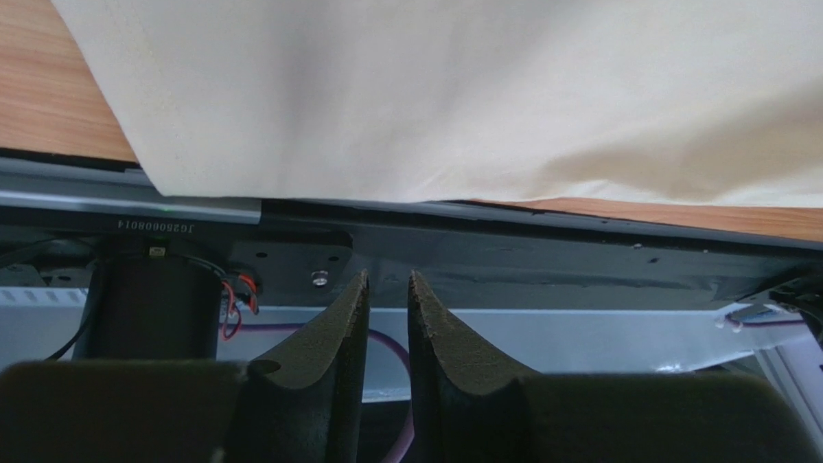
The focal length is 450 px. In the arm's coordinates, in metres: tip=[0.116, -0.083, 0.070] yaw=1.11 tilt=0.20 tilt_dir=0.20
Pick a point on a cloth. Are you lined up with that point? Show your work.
Cloth: pixel (360, 84)
Spot straight below the gripper: (370, 134)
Offset right in the image ≈ -0.002 m
Offset up in the image ≈ 0.027 m
Image right, in the arm's axes = (cos(yaw), sin(yaw)) = (cos(1.11), sin(1.11)) = (0.445, 0.896)
Image up, in the arm's axes = (-sin(yaw), cos(yaw)) = (-0.896, 0.445)
Move = offset right × image right + offset up × image up = -0.002 × (0.445, 0.896) + 0.027 × (-0.896, 0.445) = (-0.025, 0.010) m
New position = tip + move = (0.116, -0.083) + (-0.025, 0.010) = (0.091, -0.073) m
Distance to move = √((-0.025)² + 0.010²) = 0.027 m
Lined up (within 0.02 m)? 0.027 ≥ 0.02, so no
